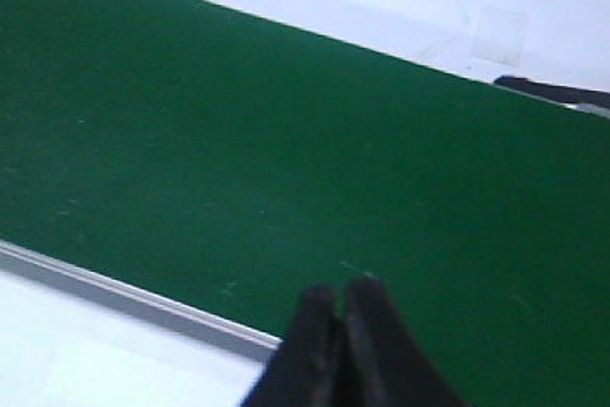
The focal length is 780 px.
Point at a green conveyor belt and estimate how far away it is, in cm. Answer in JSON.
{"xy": [210, 156], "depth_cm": 35.5}
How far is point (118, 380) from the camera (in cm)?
37.8
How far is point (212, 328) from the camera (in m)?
0.325
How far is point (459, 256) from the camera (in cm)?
33.6
